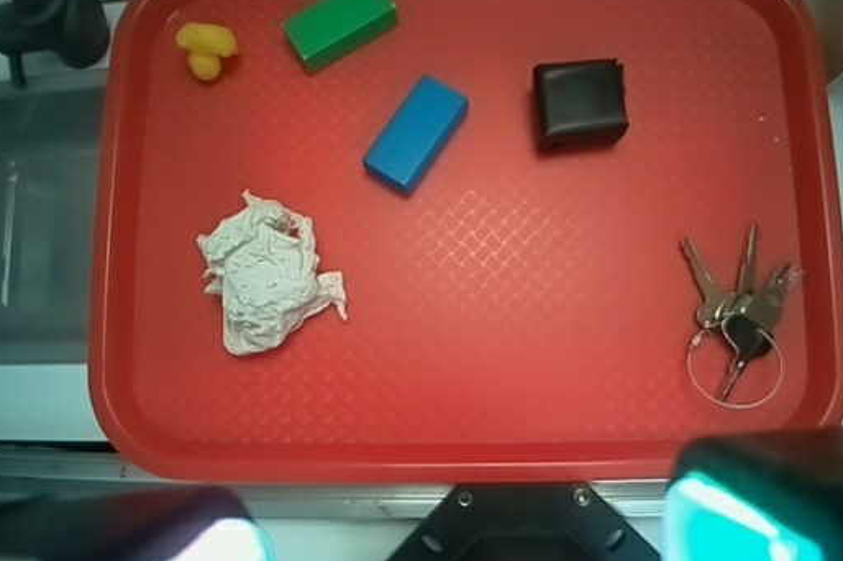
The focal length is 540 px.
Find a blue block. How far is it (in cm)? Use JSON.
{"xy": [414, 130], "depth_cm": 28.9}
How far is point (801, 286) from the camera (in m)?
0.301
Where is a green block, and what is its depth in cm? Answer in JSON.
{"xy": [340, 18], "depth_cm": 29.3}
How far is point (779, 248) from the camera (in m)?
0.303
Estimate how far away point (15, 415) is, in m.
0.290
